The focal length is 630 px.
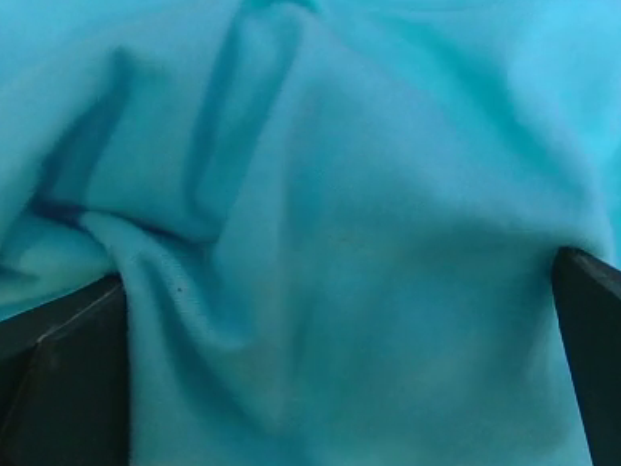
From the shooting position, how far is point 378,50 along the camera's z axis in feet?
0.459

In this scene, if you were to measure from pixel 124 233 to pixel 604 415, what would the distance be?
0.325 ft

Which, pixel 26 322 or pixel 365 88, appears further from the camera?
pixel 365 88

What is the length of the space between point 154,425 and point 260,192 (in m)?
0.048

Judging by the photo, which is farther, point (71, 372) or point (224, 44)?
point (224, 44)

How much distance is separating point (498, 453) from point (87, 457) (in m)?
0.084

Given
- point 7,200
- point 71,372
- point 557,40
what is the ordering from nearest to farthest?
point 71,372 < point 7,200 < point 557,40

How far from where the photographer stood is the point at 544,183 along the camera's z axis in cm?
13.6

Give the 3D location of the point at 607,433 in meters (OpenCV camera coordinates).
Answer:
(0.055, 0.037, 0.113)

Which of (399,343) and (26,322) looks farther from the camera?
(399,343)

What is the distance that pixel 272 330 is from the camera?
0.417 ft

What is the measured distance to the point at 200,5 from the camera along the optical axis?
0.132 meters

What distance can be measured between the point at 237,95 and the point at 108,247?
40 mm

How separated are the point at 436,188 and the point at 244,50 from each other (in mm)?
50

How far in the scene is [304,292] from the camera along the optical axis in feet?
0.422

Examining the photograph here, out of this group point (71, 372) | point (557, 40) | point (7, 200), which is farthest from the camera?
point (557, 40)

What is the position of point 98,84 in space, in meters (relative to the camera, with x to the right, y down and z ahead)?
(-0.041, -0.029, 0.126)

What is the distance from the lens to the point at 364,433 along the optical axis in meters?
0.133

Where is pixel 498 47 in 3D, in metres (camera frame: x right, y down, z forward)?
(0.043, -0.043, 0.138)

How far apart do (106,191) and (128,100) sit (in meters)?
0.019

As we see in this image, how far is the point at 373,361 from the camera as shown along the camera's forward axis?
5.20 inches

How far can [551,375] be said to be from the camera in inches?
5.43

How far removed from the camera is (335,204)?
0.419ft
